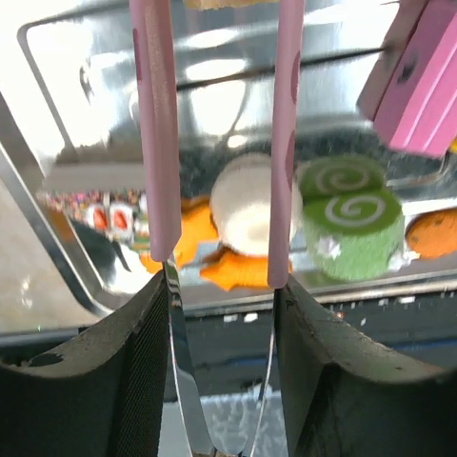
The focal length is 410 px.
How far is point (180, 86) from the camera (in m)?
0.22
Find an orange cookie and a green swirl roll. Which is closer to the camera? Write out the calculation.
Orange cookie: at (443, 228), depth ≈ 27.2 cm
Green swirl roll: at (352, 223), depth ≈ 23.8 cm
Comparison: 23.8 < 27.2
Answer: green swirl roll
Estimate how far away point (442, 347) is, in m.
0.36
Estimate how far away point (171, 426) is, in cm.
44.7
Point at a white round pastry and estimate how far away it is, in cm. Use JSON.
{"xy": [241, 190], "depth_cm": 23.8}
